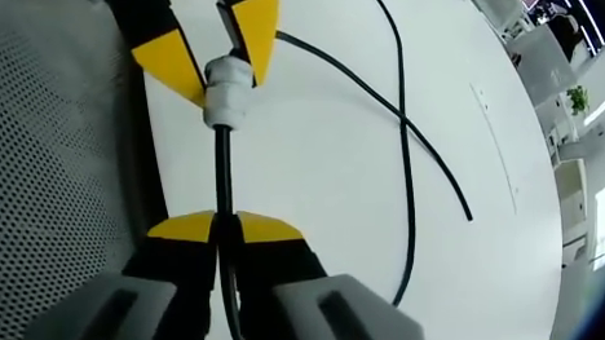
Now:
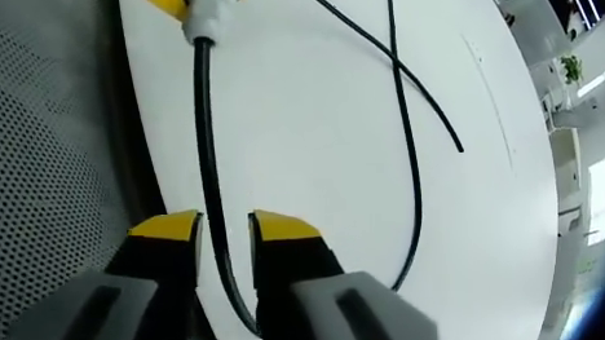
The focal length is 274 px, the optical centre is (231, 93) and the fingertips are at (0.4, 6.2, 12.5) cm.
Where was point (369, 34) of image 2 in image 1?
[378, 93]
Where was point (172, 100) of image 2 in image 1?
[187, 145]
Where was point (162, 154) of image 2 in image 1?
[175, 195]
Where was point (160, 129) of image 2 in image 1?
[175, 173]
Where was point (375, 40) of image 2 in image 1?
[384, 100]
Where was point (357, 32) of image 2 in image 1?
[367, 92]
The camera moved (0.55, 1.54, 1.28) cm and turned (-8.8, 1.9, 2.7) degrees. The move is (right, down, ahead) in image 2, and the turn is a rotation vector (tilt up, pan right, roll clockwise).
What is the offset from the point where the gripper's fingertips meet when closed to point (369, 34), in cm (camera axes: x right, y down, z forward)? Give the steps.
In image 1: (378, 93)
Lens distortion: too large to triangulate
Depth by eye ~ 28.3 cm
Right of the camera ~ 15.9 cm
Down from the camera ~ -6.8 cm
Offset = (right, down, depth) - fingertips = (15.9, -6.8, 28.3) - (0.4, 6.2, 12.5) = (15.5, -13.0, 15.8) cm
Is that point where the fingertips would close? no
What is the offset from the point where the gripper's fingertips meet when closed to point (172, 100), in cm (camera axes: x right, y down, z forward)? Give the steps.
In image 1: (187, 145)
Lens distortion: too large to triangulate
Depth by eye ~ 20.7 cm
Right of the camera = (x - centre x) * depth / focal length = (172 - 231) * 20.7 / 274 = -4.5 cm
Down from the camera = (y - centre y) * depth / focal length = (100 - 93) * 20.7 / 274 = 0.5 cm
Offset = (right, down, depth) - fingertips = (-4.5, 0.5, 20.7) - (0.4, 6.2, 12.5) = (-4.9, -5.7, 8.2) cm
Is that point where the fingertips would close? no
